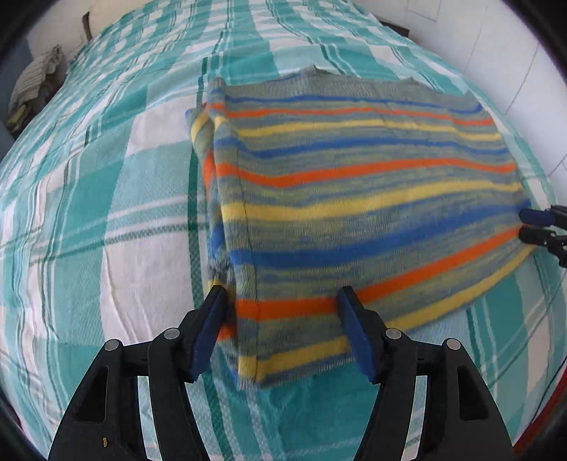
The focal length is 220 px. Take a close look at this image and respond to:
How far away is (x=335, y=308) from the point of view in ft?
0.36

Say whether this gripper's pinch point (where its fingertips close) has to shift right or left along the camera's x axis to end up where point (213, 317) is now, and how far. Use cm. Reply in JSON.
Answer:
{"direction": "left", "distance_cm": 2.9}

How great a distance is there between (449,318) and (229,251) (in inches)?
5.65

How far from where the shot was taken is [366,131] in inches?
6.57

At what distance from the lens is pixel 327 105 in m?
0.18

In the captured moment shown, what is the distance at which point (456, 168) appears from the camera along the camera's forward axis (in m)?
0.15

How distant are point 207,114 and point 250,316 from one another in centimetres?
16.7

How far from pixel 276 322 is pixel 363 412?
2.90 inches

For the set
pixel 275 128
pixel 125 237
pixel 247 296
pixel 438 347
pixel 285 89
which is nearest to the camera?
pixel 438 347

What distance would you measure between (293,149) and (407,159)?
0.322 ft

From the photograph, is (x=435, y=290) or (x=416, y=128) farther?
(x=416, y=128)

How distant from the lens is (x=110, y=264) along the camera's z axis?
120mm

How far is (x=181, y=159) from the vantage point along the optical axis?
0.510 feet

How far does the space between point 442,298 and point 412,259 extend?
0.115ft

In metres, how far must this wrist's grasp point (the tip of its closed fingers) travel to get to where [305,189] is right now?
0.07

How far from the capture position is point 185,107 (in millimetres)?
185

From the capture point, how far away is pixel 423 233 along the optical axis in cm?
12.7

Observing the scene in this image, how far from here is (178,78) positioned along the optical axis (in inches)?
8.31

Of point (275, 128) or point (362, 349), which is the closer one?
point (362, 349)

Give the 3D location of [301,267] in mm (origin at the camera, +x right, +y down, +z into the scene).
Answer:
(11, 17, 116)

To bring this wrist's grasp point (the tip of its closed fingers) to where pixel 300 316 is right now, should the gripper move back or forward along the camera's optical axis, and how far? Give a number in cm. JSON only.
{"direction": "back", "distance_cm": 2.3}

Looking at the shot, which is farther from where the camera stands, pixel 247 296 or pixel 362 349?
pixel 247 296

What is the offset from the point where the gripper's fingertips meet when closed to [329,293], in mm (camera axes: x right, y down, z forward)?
(27, -4, -17)

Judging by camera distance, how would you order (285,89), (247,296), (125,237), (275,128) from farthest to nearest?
(285,89) > (275,128) > (125,237) > (247,296)

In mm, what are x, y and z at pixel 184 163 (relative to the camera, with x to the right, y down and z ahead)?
(-75, -56, 154)

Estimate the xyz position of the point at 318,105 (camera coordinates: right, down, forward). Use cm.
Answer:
(3.6, -12.3, 18.0)

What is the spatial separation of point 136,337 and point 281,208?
122mm
